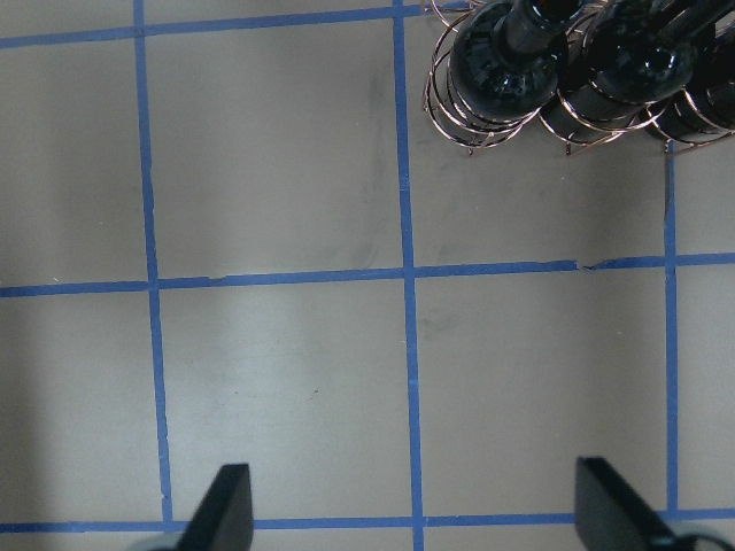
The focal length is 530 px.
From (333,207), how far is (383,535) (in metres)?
0.318

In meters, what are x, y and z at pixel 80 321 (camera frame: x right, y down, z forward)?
(-0.285, 0.048, 0.514)

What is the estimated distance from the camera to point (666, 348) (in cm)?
48.6

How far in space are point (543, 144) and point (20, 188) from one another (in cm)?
49.8

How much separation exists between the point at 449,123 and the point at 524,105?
148 mm

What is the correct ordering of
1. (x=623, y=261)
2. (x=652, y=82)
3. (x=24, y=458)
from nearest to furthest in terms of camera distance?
(x=652, y=82)
(x=623, y=261)
(x=24, y=458)

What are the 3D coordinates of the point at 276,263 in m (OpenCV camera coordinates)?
(-0.093, -0.008, 0.501)

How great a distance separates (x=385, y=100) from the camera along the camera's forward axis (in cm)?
48.7

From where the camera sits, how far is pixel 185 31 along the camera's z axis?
49.3 centimetres

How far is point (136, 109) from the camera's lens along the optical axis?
0.500 meters

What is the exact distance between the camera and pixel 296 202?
49.7 cm

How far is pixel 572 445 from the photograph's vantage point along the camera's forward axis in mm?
495

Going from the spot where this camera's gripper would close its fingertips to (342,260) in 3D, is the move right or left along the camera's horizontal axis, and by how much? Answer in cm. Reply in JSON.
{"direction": "left", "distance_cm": 4.0}

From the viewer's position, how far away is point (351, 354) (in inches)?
19.75

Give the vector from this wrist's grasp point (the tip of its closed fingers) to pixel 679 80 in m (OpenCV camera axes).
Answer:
(0.175, -0.177, 0.162)

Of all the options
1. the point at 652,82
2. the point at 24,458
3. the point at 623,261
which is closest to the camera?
the point at 652,82

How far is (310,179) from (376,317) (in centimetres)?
14.3

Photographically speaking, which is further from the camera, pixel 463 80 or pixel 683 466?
pixel 683 466

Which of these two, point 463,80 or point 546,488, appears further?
point 546,488

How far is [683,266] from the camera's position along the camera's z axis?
1.577 ft

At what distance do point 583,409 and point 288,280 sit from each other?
0.300 meters

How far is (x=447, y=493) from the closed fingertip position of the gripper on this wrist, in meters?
0.380

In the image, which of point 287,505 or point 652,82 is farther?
point 287,505

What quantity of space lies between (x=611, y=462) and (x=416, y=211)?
0.296m

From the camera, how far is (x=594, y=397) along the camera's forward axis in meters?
0.492

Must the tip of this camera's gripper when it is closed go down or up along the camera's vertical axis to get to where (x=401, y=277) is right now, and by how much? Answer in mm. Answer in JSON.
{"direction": "up", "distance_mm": 55}

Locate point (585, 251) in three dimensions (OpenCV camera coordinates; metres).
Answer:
(0.192, -0.019, 0.485)
